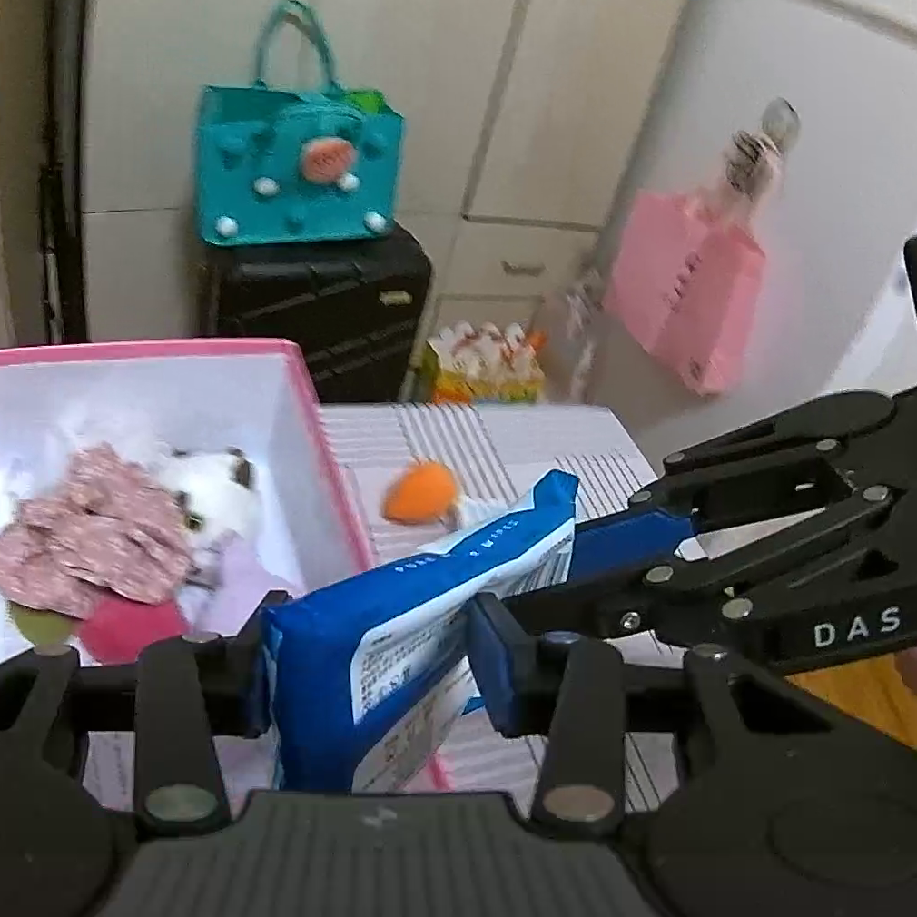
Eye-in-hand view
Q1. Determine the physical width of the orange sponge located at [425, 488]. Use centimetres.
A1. 4.8

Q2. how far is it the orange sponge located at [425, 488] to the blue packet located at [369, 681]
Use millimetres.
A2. 336

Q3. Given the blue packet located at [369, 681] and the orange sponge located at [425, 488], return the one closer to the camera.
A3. blue packet

